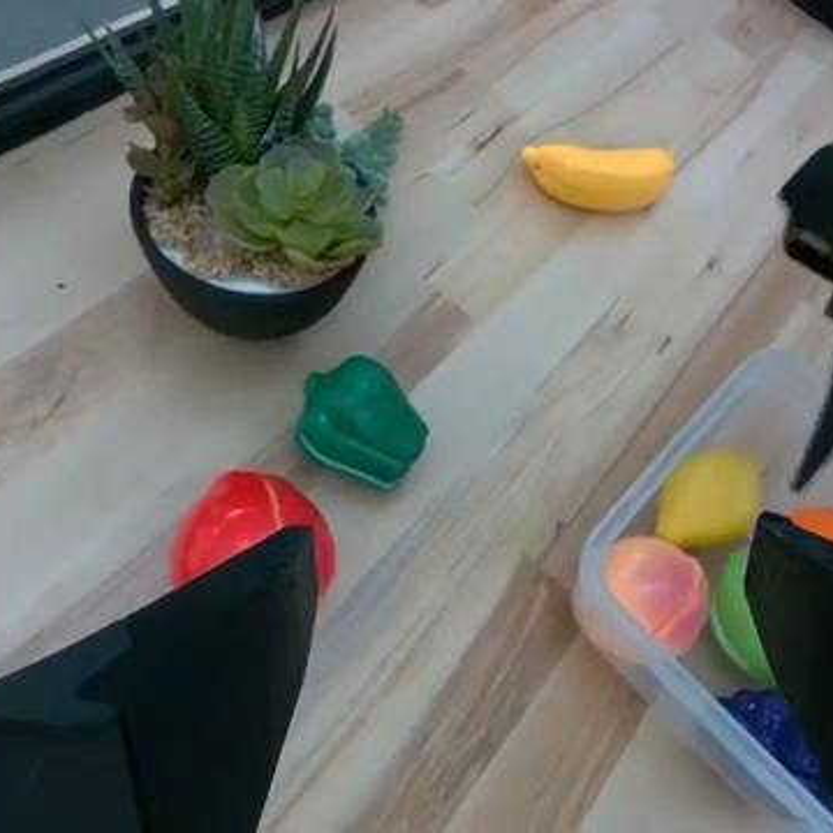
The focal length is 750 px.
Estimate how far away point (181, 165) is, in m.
0.301
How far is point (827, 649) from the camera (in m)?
0.085
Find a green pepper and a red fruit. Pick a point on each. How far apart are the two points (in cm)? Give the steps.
Green pepper: pixel (362, 426), depth ≈ 30.9 cm
Red fruit: pixel (253, 505), depth ≈ 27.4 cm
Gap in the image plane ≈ 4.6 cm
Depth gap = 30.9 - 27.4 = 3.5 cm
Total distance = √(gap in the image plane² + depth gap²) = √(4.6² + 3.5²) = 5.8 cm
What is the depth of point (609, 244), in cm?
44.8
